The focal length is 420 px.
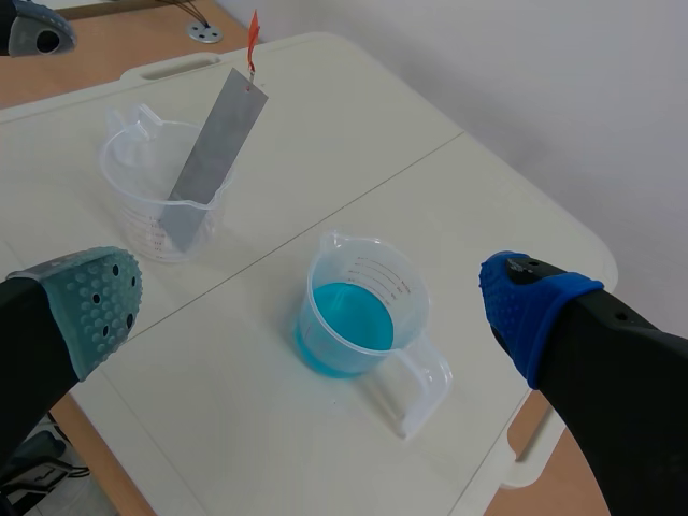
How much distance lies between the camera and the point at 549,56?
23.20 inches

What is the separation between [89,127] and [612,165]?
669 mm

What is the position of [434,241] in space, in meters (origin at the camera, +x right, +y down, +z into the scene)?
(0.091, -0.015, 0.457)

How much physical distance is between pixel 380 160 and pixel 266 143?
0.13m

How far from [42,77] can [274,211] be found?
589mm

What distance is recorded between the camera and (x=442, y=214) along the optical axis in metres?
0.48

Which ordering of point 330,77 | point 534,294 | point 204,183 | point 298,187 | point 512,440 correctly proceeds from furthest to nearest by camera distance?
point 330,77
point 298,187
point 512,440
point 204,183
point 534,294

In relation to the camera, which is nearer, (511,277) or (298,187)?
(511,277)

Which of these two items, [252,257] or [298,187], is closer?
[252,257]

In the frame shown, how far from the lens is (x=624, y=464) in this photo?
6.9 centimetres

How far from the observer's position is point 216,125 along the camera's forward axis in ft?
1.05

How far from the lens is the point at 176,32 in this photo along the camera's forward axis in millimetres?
870

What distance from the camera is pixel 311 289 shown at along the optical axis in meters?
0.29

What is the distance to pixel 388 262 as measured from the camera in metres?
0.33

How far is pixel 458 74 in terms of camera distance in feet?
2.27

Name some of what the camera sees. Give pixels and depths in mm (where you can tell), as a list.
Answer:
- plate (215, 145): 322 mm
- blue beaker (360, 312)

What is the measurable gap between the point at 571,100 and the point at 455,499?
55.1 cm

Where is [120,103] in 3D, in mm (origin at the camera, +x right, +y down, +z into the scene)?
(-239, -158, 433)
